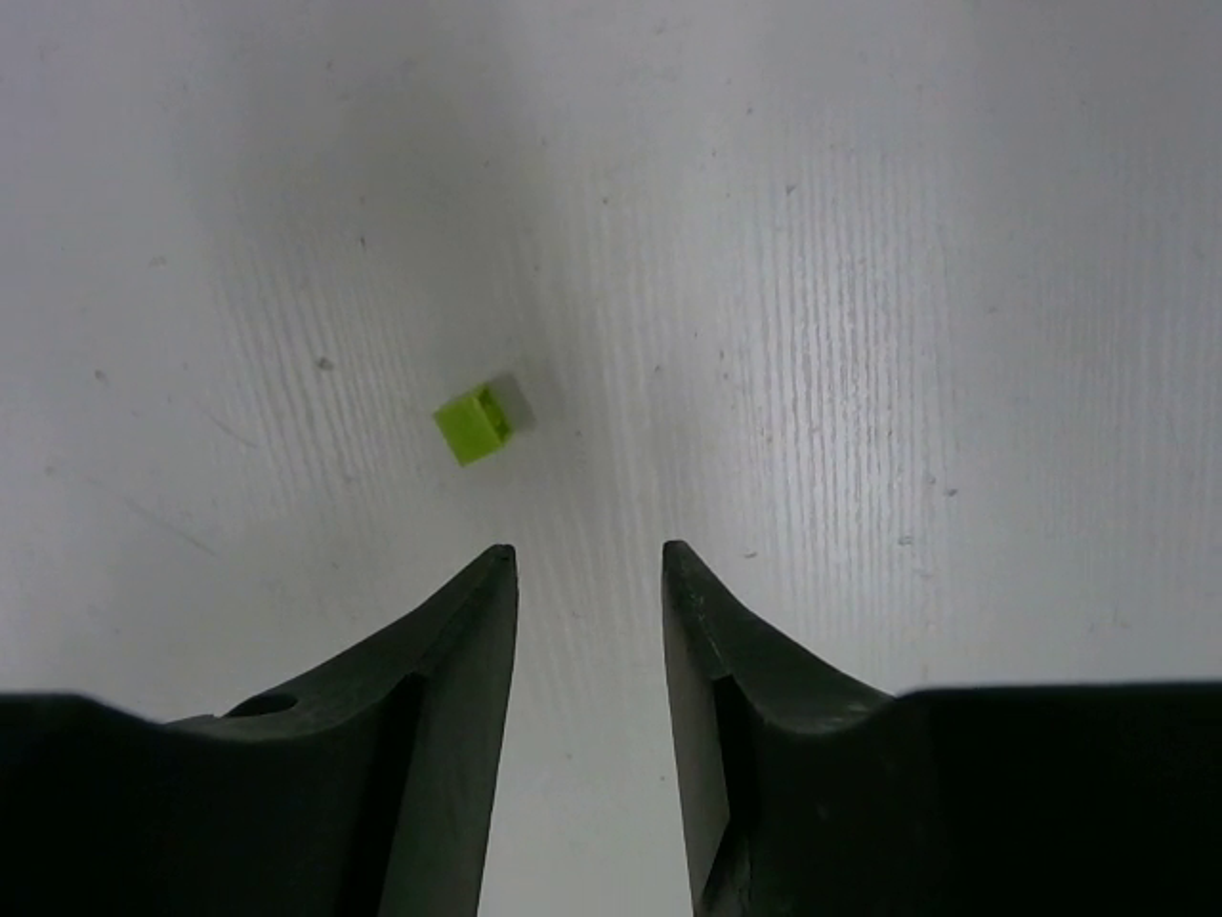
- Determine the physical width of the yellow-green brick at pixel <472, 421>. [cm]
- 1.8 centimeters
